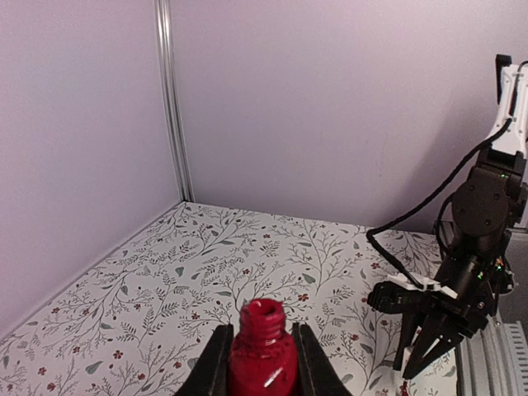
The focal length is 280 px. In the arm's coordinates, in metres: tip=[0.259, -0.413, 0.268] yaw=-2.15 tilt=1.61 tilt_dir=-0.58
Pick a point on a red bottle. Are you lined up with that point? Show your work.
Red bottle: pixel (262, 358)
Spot straight below the gripper: below the picture
Error right in the picture ≈ 0.001 m
Error up in the picture ≈ -0.022 m (measured parallel to the ground, though from here the point appears above the landing spot)
Picture right, in the arm's axes = (cos(yaw), sin(yaw)) = (cos(-2.15), sin(-2.15)) = (-0.547, -0.837)
Picture up, in the arm's axes = (-sin(yaw), cos(yaw)) = (0.837, -0.547)
Move = error right × picture right + error up × picture up = 0.001 × (-0.547, -0.837) + (-0.022) × (0.837, -0.547) = (-0.019, 0.011) m
New position = tip + move = (0.259, -0.413) + (-0.019, 0.011) = (0.240, -0.402) m
Length of the move = √((-0.019)² + 0.011²) = 0.022 m
Lined up (within 0.02 m)? 0.022 ≥ 0.02, so no
